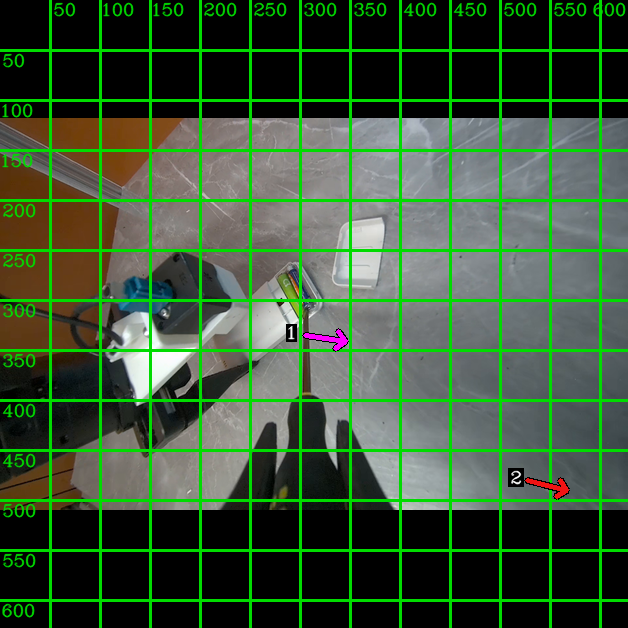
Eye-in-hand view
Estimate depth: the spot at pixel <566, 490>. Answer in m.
0.112 m
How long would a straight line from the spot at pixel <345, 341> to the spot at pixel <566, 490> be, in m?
0.139 m
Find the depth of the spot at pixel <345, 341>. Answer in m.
0.190 m
